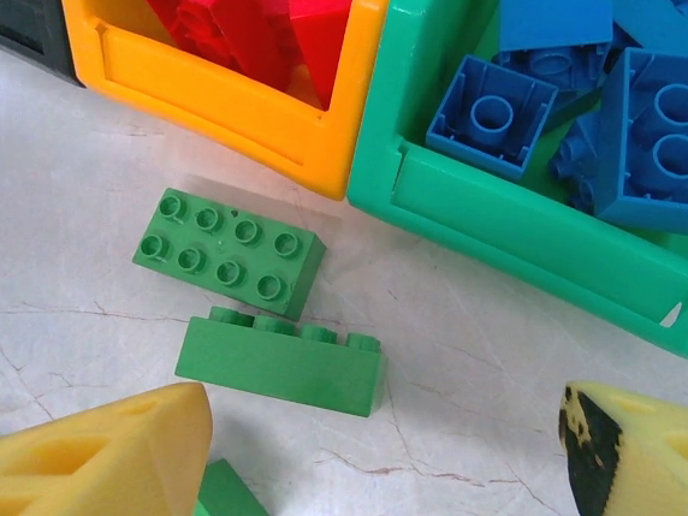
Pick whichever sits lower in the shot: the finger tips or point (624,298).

the finger tips

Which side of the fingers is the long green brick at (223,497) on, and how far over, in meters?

0.050 meters left

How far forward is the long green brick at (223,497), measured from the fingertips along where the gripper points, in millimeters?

27 millimeters

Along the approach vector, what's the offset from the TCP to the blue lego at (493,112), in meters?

0.086 meters

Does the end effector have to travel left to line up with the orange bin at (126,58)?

yep

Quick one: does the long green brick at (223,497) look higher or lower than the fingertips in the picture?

lower

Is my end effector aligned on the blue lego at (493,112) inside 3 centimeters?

nope

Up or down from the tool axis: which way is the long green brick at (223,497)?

down

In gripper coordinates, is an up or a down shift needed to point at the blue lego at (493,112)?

up

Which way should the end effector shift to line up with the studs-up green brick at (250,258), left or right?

left

